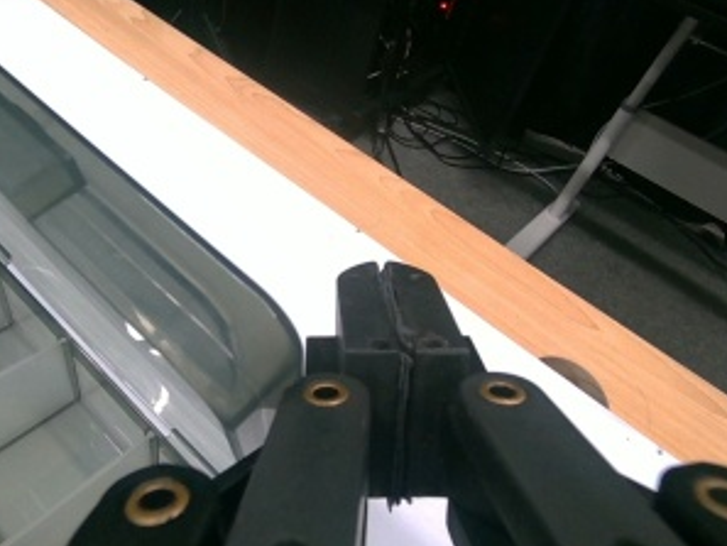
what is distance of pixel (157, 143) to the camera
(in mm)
335 mm
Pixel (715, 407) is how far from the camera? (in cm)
34.0 cm
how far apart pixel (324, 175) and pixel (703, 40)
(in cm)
132.5 cm
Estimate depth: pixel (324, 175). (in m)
0.394 m
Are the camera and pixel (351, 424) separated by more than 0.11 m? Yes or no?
no
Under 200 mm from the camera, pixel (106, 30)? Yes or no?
no
